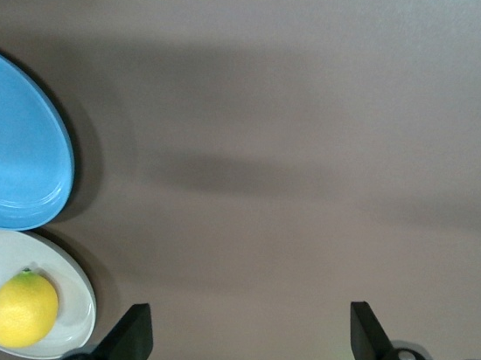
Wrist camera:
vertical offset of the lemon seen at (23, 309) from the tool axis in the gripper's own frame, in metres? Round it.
down 0.10 metres

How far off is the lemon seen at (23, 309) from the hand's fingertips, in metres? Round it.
~0.35 metres

